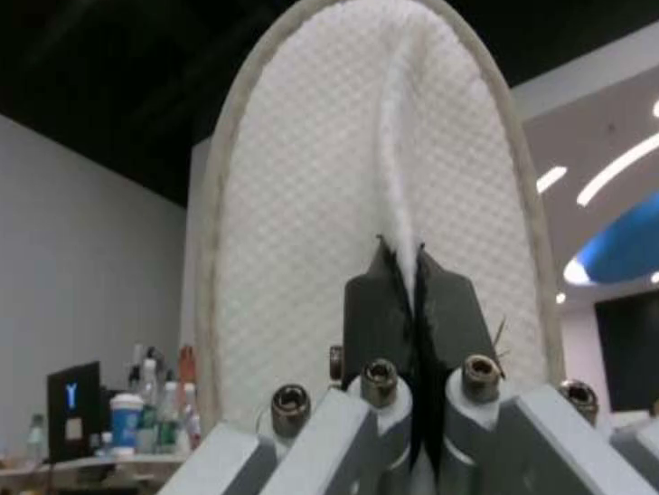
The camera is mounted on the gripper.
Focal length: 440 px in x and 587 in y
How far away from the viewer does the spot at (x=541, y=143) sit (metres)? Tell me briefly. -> Close to 3.75 m.
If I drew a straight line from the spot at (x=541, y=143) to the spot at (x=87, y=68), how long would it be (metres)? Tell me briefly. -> About 4.21 m.
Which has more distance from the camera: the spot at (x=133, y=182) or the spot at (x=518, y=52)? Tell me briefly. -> The spot at (x=133, y=182) is deeper.
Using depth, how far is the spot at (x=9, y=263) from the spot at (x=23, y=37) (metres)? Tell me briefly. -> Looks like 1.51 m.
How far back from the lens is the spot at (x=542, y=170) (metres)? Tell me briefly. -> I'd estimate 4.09 m.
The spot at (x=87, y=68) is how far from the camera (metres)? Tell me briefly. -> 4.34 m, roughly.
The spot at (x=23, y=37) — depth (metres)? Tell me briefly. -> Its depth is about 4.14 m.
